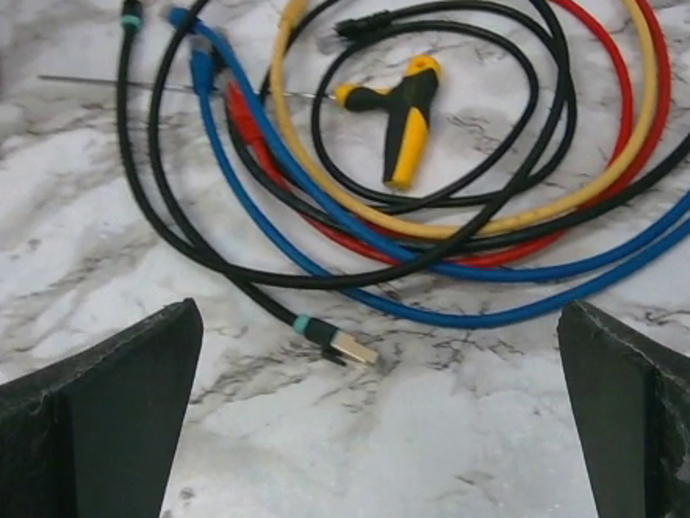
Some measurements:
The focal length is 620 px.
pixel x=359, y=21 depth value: 13.8 inches
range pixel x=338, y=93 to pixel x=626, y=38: 6.3 inches
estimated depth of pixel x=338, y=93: 12.9 inches
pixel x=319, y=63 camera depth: 14.0 inches
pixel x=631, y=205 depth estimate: 10.9 inches
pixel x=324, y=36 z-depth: 13.9 inches
